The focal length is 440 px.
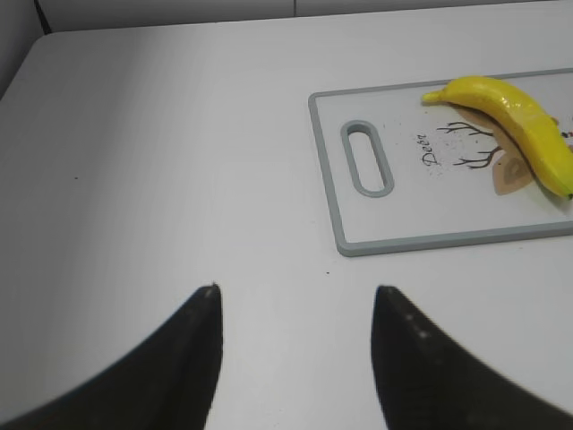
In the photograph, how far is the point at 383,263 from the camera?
14.97 inches

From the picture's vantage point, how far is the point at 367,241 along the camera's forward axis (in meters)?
0.387

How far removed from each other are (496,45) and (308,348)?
1.564ft

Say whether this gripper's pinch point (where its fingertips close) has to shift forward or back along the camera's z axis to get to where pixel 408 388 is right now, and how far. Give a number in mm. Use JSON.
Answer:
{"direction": "back", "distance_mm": 30}

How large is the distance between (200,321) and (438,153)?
0.404 metres

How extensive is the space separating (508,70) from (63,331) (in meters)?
0.557

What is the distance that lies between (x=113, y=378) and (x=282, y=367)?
270 mm

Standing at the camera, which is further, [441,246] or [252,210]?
[252,210]

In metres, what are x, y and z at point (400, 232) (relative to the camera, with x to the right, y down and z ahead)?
(0.099, 0.027, 0.392)

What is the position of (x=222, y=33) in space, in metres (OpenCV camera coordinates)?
(-0.095, -0.241, 0.630)

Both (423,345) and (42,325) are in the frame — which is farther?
(42,325)

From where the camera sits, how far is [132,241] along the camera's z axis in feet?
1.327

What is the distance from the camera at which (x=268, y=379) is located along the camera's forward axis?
32.2 cm

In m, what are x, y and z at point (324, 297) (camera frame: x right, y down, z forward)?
(0.029, 0.078, 0.362)

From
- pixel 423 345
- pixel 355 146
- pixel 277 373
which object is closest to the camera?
pixel 423 345

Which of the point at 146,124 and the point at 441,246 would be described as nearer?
the point at 441,246

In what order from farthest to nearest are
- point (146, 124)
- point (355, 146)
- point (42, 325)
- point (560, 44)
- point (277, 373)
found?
point (560, 44)
point (146, 124)
point (355, 146)
point (42, 325)
point (277, 373)

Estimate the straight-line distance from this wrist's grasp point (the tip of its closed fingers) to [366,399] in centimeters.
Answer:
22.4

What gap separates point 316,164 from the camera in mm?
459

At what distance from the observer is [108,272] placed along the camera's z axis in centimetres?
38.4

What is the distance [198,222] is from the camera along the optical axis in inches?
16.37

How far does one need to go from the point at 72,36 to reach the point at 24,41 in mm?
65

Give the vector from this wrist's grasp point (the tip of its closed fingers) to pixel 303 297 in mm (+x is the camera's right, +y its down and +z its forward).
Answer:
(10, 46, 242)

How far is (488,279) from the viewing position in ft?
1.205

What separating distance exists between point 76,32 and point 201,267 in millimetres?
466

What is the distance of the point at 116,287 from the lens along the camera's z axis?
0.375m

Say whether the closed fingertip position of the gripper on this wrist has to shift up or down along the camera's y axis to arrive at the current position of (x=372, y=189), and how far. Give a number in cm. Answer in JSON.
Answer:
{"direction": "up", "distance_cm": 4.5}
